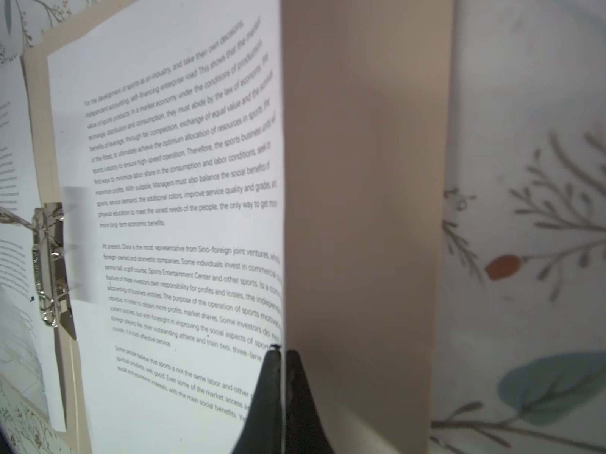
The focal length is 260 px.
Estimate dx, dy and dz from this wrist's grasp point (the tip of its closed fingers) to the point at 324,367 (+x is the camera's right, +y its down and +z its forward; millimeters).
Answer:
(16, 1, 2)

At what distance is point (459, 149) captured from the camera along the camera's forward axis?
7.6 cm

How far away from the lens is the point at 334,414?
98 mm

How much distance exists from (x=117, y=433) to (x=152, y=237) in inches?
5.57

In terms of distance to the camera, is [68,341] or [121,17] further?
[68,341]

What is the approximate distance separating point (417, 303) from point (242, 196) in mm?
73

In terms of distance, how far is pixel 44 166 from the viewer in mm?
172

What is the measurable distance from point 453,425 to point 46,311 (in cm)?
25.7

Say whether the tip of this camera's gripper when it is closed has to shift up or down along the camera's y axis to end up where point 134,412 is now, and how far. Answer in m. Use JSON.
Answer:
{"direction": "down", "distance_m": 0.064}

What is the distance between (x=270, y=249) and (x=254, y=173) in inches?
1.13

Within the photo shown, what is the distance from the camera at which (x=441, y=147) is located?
0.08 metres

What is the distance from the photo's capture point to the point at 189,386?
133 millimetres

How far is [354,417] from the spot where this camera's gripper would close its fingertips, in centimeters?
3.2

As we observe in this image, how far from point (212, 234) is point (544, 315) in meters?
0.11

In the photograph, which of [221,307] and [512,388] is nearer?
[512,388]

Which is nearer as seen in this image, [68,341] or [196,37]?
[196,37]

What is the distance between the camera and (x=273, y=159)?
0.307ft

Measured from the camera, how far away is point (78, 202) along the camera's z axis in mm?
156

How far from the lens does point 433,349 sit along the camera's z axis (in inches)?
3.36

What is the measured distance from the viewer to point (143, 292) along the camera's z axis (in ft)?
0.46

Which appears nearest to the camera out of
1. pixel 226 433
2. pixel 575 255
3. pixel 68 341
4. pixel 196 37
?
pixel 575 255

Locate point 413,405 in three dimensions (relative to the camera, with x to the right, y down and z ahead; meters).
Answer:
(0.036, 0.056, 0.089)

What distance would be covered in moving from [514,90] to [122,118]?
16.6cm

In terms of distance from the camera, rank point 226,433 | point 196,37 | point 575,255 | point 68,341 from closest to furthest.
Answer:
1. point 575,255
2. point 196,37
3. point 226,433
4. point 68,341

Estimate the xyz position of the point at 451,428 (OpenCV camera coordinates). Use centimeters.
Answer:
(4.7, 6.0, 8.6)

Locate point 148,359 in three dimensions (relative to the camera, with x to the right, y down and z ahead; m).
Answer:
(-0.091, 0.073, 0.144)

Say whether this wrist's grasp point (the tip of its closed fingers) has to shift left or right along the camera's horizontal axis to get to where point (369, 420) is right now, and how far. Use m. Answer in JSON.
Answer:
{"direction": "right", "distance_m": 0.032}
